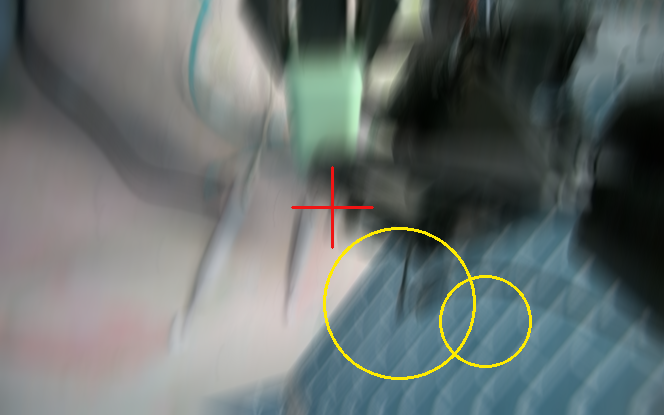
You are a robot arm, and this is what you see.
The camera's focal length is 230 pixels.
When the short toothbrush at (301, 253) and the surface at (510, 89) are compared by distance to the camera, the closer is the surface at (510, 89).
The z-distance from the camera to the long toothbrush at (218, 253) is 27.9 cm.
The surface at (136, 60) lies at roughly 16.9 cm from the camera.
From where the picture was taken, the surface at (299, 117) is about 8.2 cm away.
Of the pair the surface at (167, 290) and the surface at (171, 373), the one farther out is the surface at (171, 373).
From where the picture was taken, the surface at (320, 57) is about 7.2 cm away.
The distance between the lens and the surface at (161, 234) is 23.8 cm.
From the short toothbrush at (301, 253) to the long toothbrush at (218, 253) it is 13.0 cm.
